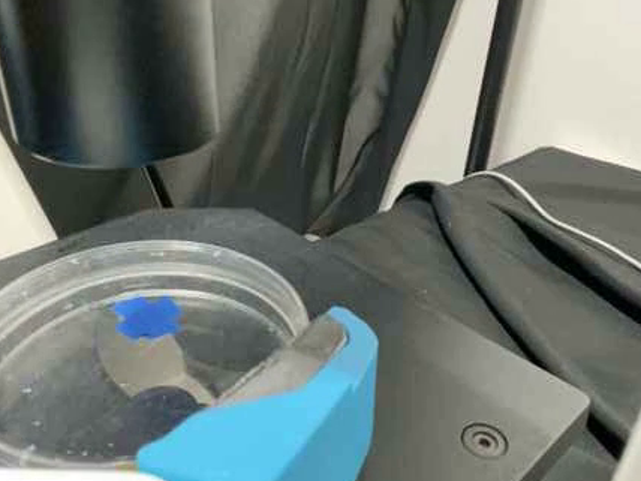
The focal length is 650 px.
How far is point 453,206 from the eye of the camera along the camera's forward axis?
77.0 cm

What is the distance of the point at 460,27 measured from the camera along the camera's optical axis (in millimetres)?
1136

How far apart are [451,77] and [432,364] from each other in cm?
105.5

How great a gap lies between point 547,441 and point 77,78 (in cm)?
15.1

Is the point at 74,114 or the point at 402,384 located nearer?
the point at 74,114

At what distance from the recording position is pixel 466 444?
0.591ft

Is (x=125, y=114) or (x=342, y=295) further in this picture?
(x=342, y=295)

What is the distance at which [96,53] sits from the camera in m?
0.133

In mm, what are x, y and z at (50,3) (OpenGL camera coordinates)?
(-52, 45, -129)

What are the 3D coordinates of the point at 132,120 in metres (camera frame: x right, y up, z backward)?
(-0.039, 0.025, -0.139)

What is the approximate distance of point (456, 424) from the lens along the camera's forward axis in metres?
0.186

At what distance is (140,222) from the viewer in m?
0.275

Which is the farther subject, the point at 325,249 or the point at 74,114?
the point at 325,249

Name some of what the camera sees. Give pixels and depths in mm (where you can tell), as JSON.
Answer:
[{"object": "petri dish", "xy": [45, 391]}, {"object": "black microscope cylinder", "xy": [101, 41], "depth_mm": 133}, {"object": "dark microscope stage", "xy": [414, 406], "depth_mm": 191}]

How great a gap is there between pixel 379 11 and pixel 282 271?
103.6 centimetres

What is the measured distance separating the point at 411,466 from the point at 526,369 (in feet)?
0.186

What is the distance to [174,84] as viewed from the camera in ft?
0.466

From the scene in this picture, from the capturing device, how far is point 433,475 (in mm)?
171
